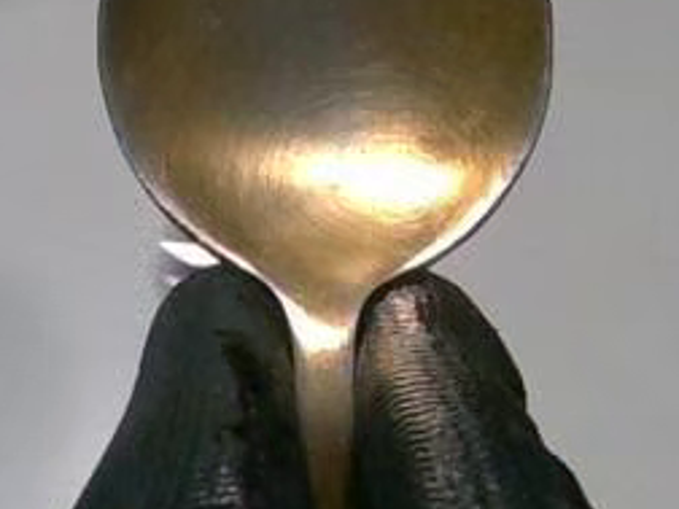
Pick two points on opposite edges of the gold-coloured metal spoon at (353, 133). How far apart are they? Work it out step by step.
True span ~ 4.6 cm
Edges: (100, 13), (497, 201)
Span in pixels = sqrt((497 - 100)**2 + (201 - 13)**2) = 439 px
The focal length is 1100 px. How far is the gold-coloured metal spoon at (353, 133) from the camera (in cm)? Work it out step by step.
Depth = focal length * true span / span in pixels = 1100 * 4.6 / 439 = 11.5 cm
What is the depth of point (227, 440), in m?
0.070
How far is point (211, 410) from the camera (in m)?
0.073
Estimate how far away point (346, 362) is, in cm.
9.9
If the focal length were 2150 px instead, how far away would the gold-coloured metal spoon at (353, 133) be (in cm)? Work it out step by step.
Depth = focal length * true span / span in pixels = 2150 * 4.6 / 439 = 22.5 cm
